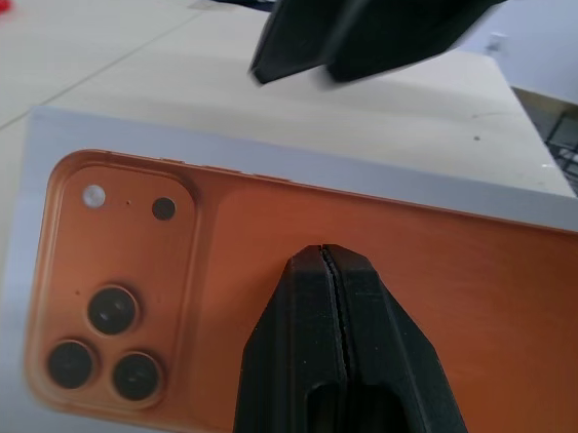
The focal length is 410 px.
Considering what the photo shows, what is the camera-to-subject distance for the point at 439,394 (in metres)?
0.058

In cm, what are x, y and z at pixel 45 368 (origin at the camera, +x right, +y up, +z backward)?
(-6.7, -4.2, -10.8)

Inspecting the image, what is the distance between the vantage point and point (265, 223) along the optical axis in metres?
0.108

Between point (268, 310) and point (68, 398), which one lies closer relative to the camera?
point (268, 310)

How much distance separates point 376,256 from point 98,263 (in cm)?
7.5

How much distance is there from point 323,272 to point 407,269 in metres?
0.036

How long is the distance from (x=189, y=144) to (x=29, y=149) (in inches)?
1.76

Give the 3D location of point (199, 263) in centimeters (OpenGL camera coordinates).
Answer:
(-2.4, -1.3, -10.9)

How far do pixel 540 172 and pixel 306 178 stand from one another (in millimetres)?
303

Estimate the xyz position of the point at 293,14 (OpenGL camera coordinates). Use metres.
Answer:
(0.001, 0.055, -0.111)

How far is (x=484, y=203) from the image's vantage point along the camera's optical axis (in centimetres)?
10.3

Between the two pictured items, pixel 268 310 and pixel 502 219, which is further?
pixel 502 219

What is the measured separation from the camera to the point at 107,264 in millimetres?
110

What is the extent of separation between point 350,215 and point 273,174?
23 mm

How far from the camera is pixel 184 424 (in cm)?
10.8

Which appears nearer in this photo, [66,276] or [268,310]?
[268,310]

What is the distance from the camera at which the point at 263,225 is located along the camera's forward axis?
0.108 meters

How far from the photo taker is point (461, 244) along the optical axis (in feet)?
0.342

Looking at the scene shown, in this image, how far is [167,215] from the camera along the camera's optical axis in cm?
10.9

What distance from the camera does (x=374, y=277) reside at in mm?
76

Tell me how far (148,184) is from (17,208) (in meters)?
0.038
